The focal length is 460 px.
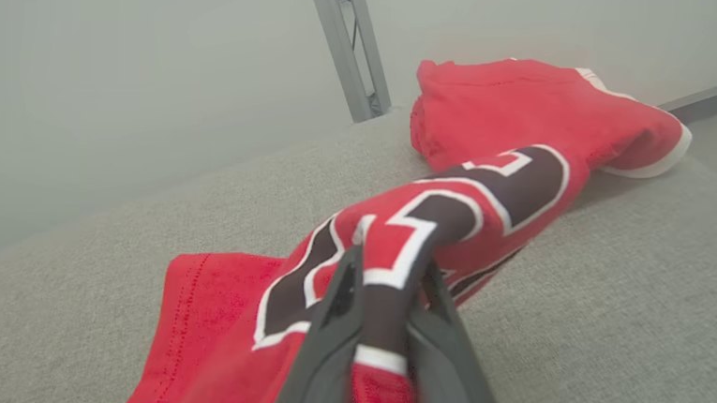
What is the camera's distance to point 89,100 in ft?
2.190

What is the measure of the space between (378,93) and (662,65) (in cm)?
51.3

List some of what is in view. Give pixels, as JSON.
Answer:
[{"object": "numbered cloth", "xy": [388, 252]}]

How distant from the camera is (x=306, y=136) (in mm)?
753

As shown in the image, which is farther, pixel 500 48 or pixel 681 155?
pixel 500 48

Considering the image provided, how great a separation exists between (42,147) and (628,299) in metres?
0.765

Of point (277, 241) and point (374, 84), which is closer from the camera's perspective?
point (277, 241)

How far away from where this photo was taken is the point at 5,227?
73.3 cm

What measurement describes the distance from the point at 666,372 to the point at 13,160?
0.818 meters

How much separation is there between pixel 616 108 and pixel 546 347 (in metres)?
0.156

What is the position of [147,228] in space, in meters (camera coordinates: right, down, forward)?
(-0.177, 0.023, 0.395)

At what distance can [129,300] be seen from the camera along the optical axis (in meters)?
0.310

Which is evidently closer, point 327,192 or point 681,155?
point 681,155

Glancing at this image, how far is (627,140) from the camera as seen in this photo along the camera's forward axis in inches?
9.81

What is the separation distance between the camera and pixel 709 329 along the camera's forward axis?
0.185m

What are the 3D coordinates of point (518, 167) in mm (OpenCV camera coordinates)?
(41, -9, 116)

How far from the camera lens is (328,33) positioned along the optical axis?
685mm

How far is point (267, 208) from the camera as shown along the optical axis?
1.191 ft
